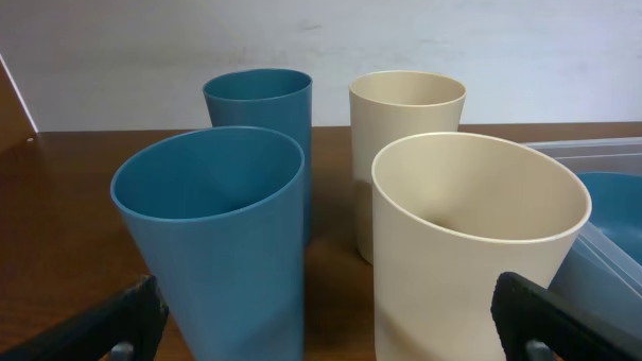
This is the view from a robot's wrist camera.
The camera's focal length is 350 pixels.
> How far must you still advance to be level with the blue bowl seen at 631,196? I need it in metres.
~0.209 m
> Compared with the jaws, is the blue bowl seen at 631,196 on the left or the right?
Right
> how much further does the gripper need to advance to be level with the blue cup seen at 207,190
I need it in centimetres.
~11.1 cm
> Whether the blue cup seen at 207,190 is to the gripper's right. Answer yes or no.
No
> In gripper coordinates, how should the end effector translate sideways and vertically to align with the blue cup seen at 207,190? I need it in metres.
Left: 0.075 m and down: 0.030 m
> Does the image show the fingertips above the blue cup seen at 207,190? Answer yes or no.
No
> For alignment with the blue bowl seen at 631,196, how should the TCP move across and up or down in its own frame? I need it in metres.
Right: 0.284 m and down: 0.092 m
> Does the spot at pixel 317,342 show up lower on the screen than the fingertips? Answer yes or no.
Yes
